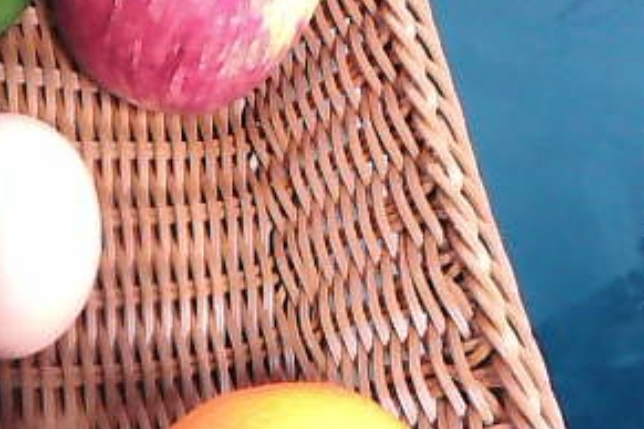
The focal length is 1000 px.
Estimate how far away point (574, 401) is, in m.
0.31
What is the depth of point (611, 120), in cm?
36.3
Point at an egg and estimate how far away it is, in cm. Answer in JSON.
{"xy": [5, 208], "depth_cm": 22.2}
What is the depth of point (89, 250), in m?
0.23
